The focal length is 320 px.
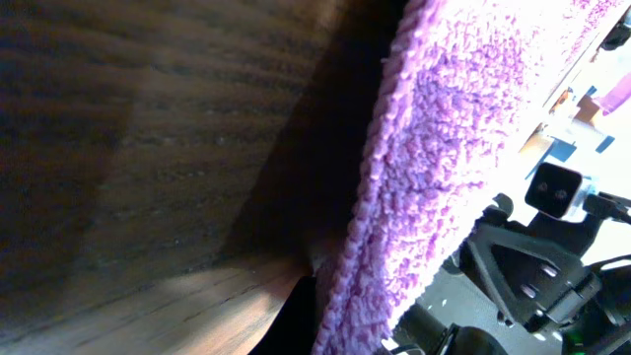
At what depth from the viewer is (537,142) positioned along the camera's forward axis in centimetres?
112.4

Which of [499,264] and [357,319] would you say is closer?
[357,319]

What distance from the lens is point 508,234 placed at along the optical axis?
0.764ft

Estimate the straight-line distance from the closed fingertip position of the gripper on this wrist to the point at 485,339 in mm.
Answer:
409

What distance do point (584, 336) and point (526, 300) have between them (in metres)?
0.09

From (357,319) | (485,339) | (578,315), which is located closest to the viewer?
(357,319)

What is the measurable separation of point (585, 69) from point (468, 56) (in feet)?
4.21

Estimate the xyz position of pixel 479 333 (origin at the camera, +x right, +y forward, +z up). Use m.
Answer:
(0.209, 0.411, -0.202)

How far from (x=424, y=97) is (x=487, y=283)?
8.36 inches

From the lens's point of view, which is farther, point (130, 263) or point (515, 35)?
point (515, 35)

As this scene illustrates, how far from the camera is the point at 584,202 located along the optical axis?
0.25 m

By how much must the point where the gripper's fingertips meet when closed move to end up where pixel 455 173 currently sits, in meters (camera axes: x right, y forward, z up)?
(0.034, -0.019, 0.035)

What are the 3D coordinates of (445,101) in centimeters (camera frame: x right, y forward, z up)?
(3.0, 7.5, 1.8)

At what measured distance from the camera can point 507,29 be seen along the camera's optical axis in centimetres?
7.9

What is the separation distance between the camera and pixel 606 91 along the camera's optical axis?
1.31 m

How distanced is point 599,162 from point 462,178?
6.316ft

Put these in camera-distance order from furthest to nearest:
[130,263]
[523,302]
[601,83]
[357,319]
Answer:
[601,83] > [523,302] > [357,319] > [130,263]

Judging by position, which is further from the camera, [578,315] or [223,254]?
[578,315]

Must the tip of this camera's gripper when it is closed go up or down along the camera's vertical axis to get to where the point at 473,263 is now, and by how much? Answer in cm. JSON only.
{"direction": "down", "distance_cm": 3.0}

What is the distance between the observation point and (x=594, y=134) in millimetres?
1474

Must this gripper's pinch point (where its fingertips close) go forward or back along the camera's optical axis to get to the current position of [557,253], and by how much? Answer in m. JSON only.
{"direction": "forward", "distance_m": 0.132}

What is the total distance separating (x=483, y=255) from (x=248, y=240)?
0.712ft

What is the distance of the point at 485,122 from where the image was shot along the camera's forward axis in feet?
0.26

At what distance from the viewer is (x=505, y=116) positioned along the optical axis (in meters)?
0.08

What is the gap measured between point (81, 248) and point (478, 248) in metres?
0.24

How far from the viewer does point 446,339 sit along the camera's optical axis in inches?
15.98

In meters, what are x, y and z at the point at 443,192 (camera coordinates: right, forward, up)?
(0.030, 0.075, -0.003)
